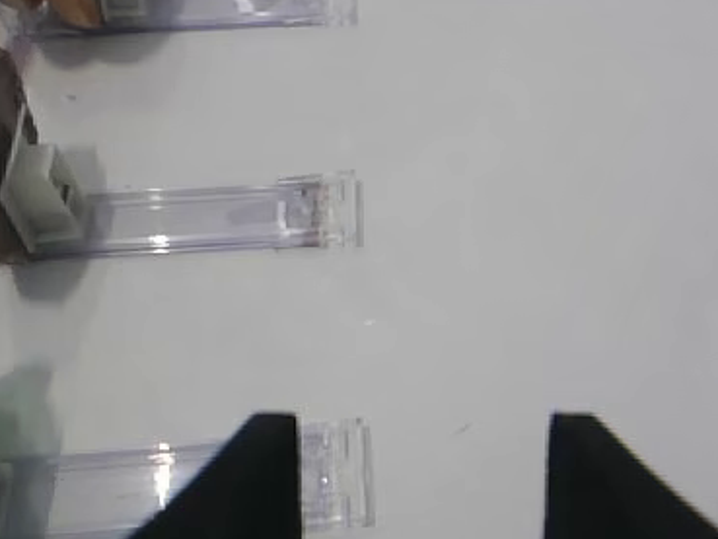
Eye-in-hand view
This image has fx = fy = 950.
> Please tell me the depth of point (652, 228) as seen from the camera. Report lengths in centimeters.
It's about 40.1 centimeters away.
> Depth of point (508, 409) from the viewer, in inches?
13.9 inches or so.
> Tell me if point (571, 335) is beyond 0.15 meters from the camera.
Yes.
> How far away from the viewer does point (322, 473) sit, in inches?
Estimated at 13.5 inches.
